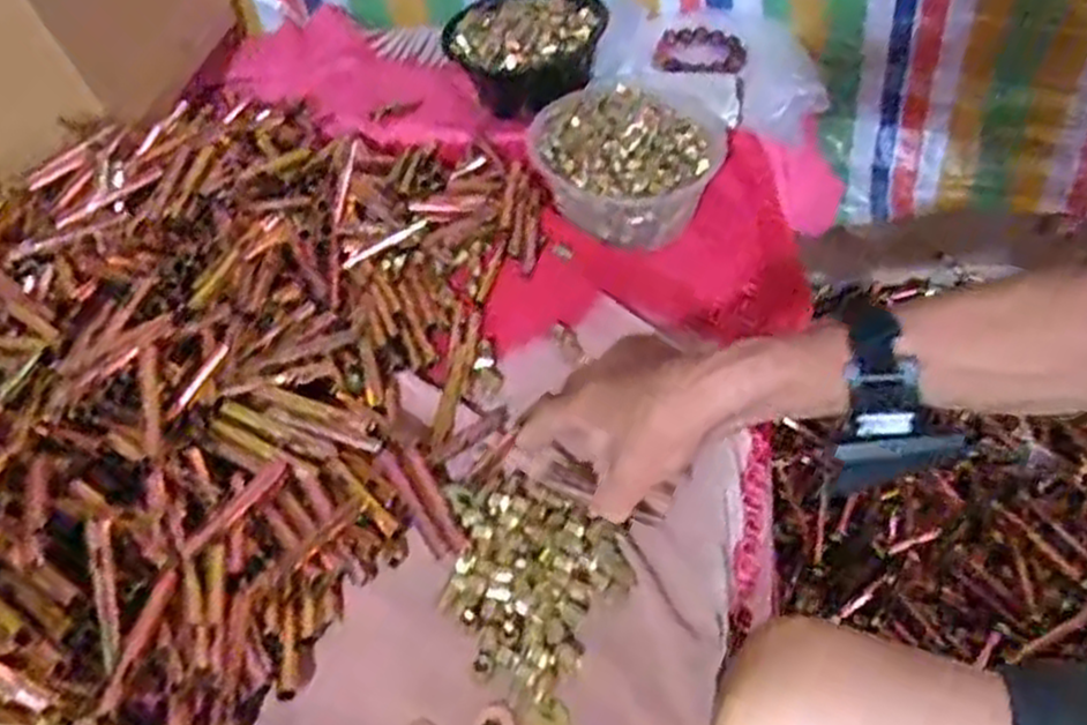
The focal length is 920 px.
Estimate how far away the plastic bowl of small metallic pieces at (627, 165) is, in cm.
77.3
